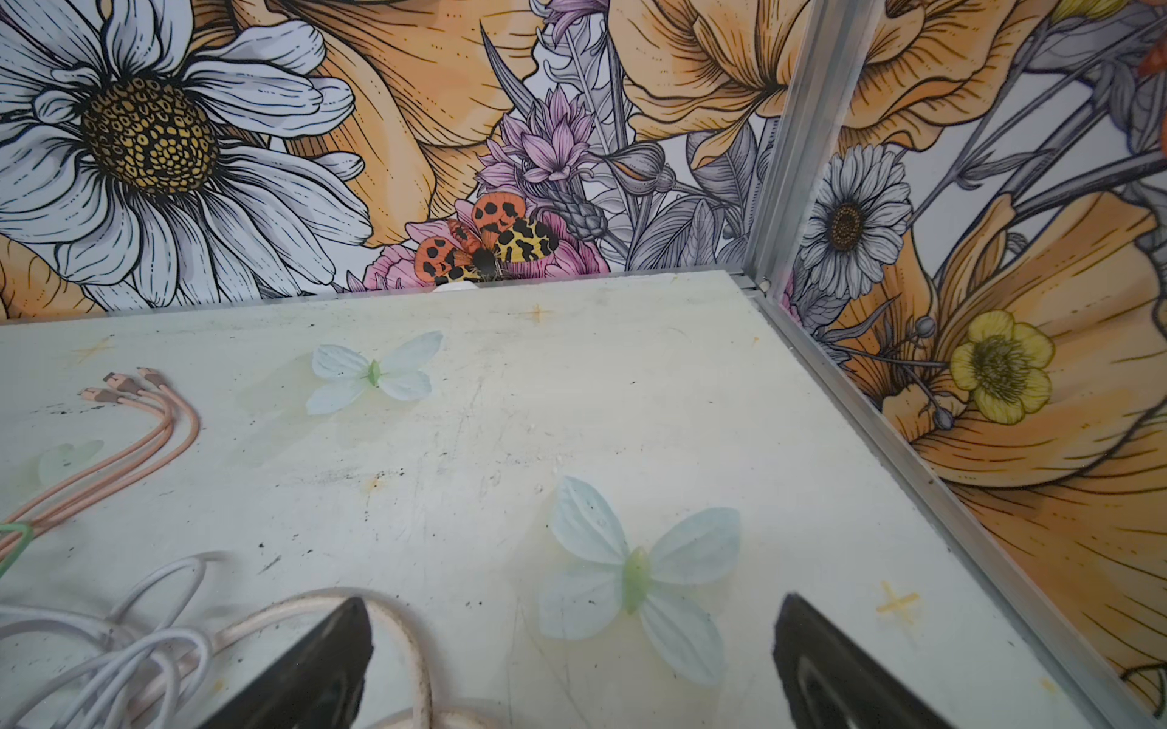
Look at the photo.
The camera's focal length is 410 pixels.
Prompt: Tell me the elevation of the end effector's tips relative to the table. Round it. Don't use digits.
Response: Ten centimetres

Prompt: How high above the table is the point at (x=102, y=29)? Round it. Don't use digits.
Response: Nineteen centimetres

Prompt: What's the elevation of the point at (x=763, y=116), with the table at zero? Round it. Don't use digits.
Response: Twelve centimetres

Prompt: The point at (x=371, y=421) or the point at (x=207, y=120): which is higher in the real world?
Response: The point at (x=207, y=120)

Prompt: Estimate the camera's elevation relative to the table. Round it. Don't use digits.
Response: Twenty centimetres

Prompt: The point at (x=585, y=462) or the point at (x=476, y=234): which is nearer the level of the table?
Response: The point at (x=585, y=462)

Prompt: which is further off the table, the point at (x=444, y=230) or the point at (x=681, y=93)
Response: The point at (x=681, y=93)

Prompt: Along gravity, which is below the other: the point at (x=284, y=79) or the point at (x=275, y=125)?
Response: The point at (x=275, y=125)

